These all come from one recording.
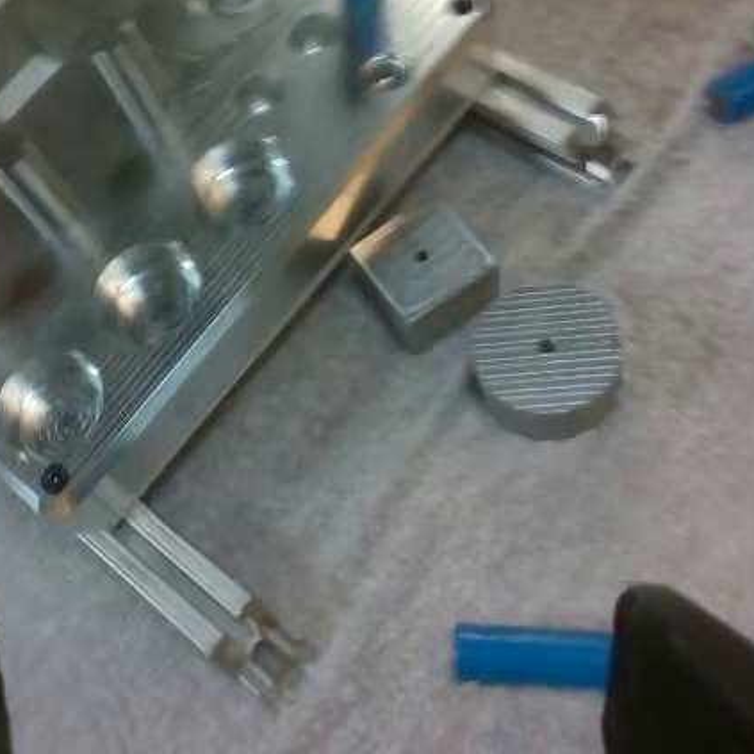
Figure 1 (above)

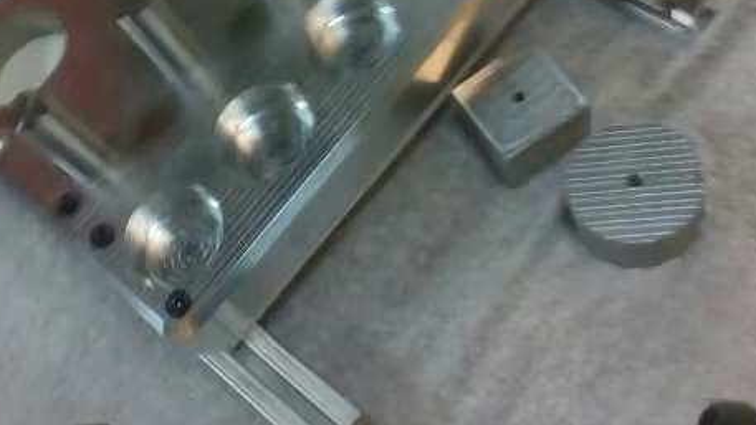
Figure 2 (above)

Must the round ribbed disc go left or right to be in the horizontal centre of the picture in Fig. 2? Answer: Left.
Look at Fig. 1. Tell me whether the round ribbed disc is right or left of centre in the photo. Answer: Right.
